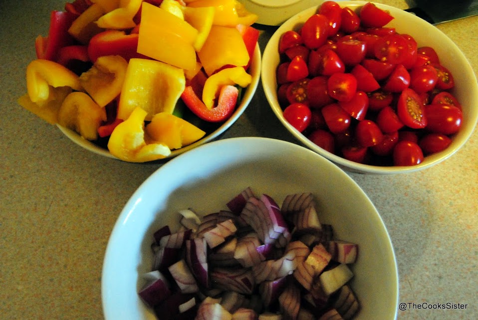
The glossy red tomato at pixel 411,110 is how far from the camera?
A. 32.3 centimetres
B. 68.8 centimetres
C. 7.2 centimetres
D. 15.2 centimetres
A. 32.3 centimetres
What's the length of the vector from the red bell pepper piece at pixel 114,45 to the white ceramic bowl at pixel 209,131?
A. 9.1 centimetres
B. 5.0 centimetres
A. 9.1 centimetres
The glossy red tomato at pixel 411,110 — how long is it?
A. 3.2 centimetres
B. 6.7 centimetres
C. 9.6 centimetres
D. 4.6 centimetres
A. 3.2 centimetres
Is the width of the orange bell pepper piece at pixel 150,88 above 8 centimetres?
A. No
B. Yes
A. No
